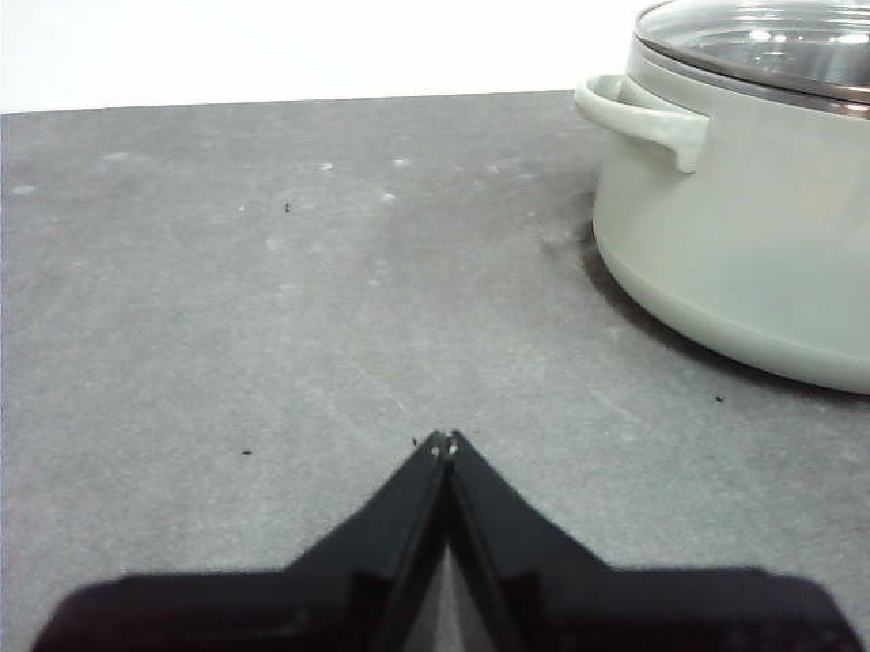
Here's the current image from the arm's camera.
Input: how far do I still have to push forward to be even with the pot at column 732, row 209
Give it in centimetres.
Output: Roughly 15.9 cm ahead of the tips.
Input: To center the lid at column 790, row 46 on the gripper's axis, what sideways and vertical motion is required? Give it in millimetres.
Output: The gripper should go 209 mm right and 99 mm up.
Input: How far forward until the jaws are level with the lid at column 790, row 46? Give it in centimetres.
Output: Around 30.8 cm to go.
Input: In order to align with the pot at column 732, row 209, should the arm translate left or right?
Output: Right, as far as I can tell.
